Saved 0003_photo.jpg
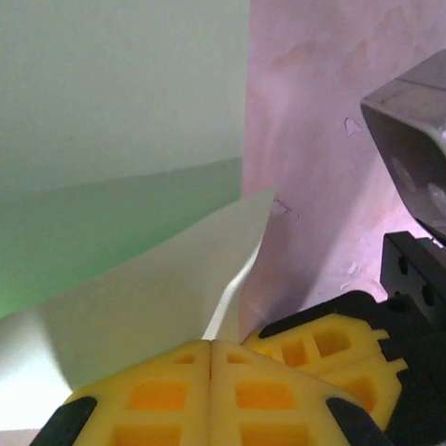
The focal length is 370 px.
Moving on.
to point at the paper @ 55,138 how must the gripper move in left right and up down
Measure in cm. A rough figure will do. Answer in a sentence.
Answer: To aim the arm at the paper @ 55,138, jog it 3 cm left and 6 cm up.
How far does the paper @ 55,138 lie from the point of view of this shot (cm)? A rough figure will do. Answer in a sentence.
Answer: The paper @ 55,138 is at a depth of 6 cm.
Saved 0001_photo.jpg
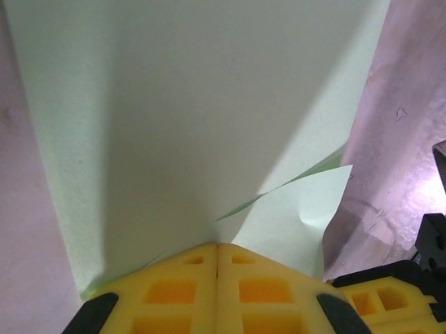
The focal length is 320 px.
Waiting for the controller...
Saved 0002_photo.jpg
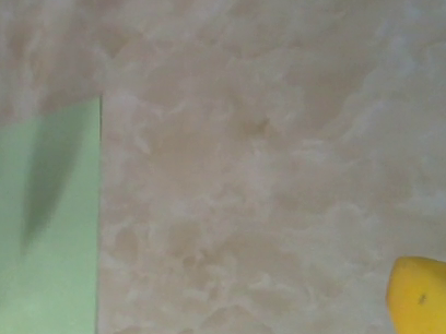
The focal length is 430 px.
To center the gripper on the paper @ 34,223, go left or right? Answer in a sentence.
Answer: Compared with the jaws, the paper @ 34,223 is off to the left.
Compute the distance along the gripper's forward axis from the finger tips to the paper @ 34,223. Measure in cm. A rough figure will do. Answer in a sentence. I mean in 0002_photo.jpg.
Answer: Looking down the gripper's axis, the fingertips are behind the paper @ 34,223 by 20 cm.
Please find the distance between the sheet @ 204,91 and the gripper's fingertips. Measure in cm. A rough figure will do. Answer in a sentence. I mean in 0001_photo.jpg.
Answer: From the end effector fingertips to the sheet @ 204,91 it is 5 cm.
